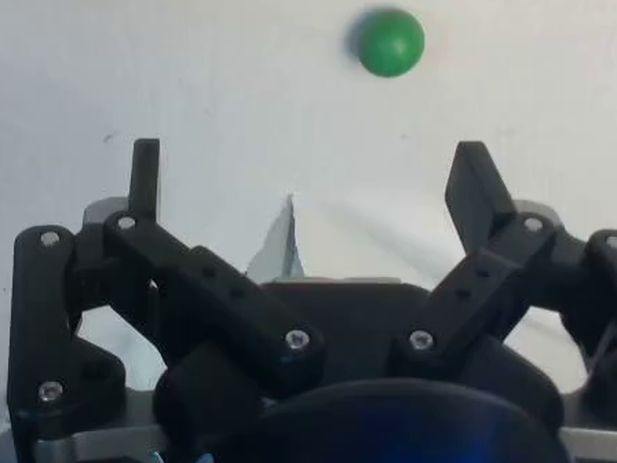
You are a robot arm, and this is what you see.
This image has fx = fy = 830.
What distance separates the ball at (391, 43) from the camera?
The ball at (391, 43) sits about 543 millimeters away.
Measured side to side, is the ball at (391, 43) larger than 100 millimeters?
Nope
